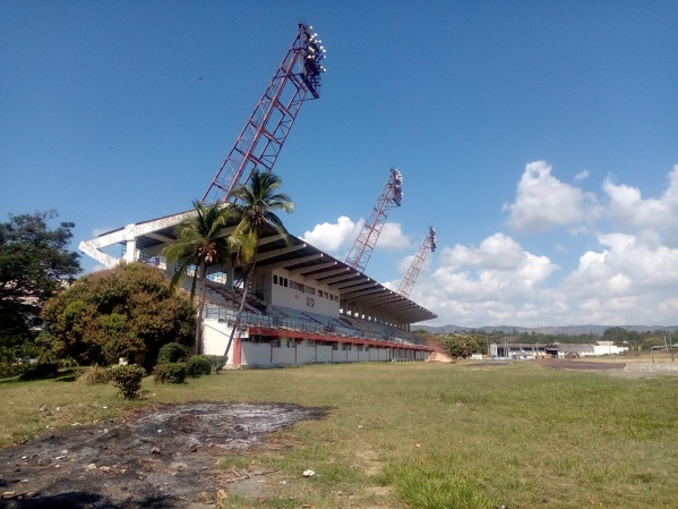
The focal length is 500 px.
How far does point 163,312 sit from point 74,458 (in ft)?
71.6

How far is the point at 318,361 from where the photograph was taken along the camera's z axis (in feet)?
163

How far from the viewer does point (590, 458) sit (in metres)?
7.92

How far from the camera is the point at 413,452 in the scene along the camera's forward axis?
846cm

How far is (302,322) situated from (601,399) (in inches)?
1355

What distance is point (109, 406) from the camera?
47.3 feet

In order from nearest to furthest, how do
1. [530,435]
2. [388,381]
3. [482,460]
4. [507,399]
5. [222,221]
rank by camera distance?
[482,460] → [530,435] → [507,399] → [388,381] → [222,221]

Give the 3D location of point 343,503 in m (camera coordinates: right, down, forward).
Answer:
(0.05, 2.99, 5.98)

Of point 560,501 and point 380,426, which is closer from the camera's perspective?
point 560,501

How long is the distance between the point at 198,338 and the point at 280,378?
7.19 m

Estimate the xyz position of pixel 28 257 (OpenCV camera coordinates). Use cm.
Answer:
(-2099, 24, 3369)

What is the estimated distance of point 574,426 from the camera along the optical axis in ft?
36.0

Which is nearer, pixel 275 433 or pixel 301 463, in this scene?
pixel 301 463

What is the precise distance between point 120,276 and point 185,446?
22686mm

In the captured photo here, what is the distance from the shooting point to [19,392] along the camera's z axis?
63.3 feet

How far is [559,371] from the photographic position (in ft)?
108

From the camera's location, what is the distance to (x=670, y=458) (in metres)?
7.77

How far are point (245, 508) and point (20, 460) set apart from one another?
4.84m

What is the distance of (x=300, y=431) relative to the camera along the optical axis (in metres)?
10.9

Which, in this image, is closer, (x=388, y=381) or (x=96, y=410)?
(x=96, y=410)

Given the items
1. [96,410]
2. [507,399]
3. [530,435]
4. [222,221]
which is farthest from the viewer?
[222,221]

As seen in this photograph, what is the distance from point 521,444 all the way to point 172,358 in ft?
72.8

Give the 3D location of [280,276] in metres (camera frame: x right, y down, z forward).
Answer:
(-6.53, 2.39, 55.15)
